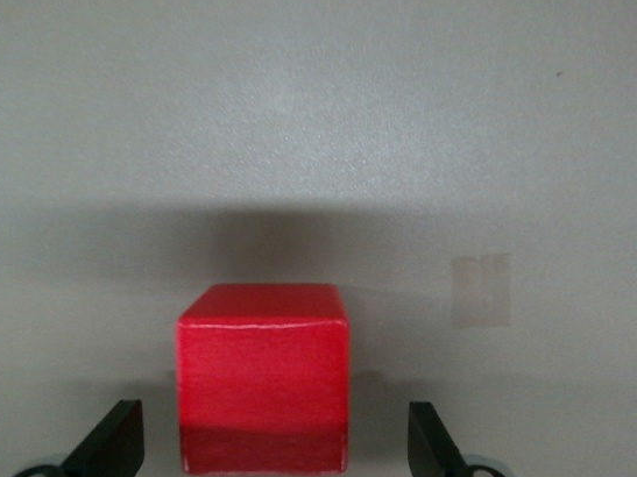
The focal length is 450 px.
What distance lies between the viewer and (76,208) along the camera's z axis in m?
0.171

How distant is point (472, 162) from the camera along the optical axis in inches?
6.87

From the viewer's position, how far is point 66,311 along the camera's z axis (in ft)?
0.573

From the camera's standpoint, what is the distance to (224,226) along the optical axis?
6.84 inches

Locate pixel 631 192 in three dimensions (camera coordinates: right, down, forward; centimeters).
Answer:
(12.2, -1.8, 17.8)

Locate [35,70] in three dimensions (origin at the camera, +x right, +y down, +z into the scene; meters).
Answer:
(-0.106, -0.063, 0.165)

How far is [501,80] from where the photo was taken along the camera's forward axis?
17.2 cm

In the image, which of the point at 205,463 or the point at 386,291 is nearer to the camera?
the point at 205,463

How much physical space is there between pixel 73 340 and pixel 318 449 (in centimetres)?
10.8

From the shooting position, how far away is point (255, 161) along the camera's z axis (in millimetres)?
171

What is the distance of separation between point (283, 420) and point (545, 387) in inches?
4.52

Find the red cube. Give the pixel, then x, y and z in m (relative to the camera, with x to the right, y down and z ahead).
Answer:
(263, 376), at (-0.016, 0.041, 0.133)

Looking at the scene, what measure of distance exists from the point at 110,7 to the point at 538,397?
22.6 centimetres

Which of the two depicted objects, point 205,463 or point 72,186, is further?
point 72,186

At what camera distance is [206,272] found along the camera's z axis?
0.175m

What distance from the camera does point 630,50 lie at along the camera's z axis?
0.565ft

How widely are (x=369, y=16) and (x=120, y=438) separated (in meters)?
0.165

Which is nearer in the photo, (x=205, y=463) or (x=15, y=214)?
(x=205, y=463)
